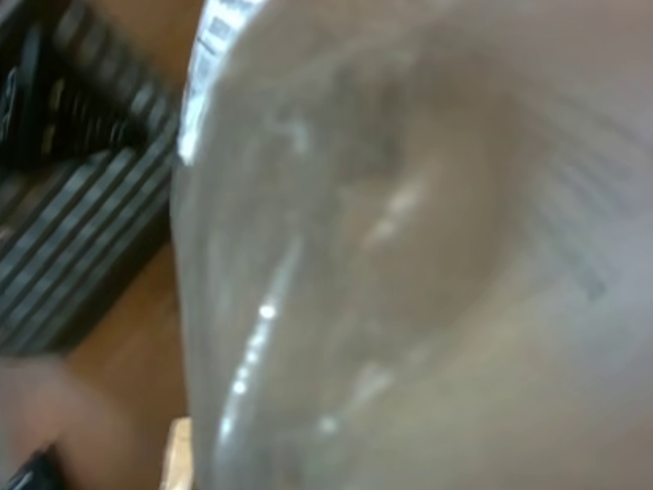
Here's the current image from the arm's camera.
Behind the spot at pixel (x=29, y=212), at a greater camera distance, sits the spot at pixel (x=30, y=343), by 87 mm.
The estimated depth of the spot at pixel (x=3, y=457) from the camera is 578 mm.
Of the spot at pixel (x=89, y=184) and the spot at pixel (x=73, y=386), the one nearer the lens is the spot at pixel (x=89, y=184).
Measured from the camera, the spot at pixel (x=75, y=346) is 596 mm away.
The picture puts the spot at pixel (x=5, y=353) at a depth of 526 mm.
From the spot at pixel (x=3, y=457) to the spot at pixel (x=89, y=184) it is 355 mm.
